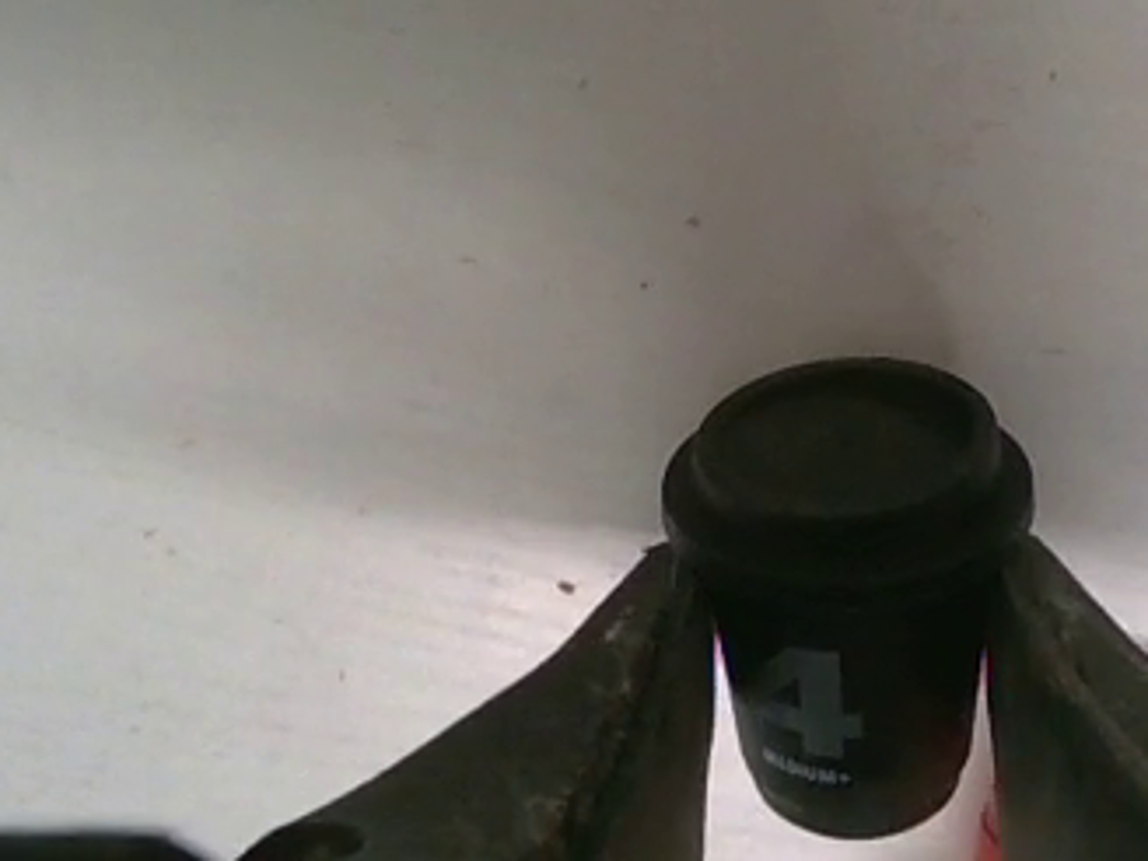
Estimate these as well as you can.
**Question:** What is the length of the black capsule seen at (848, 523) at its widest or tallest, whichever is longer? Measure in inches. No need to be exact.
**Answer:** 2 inches

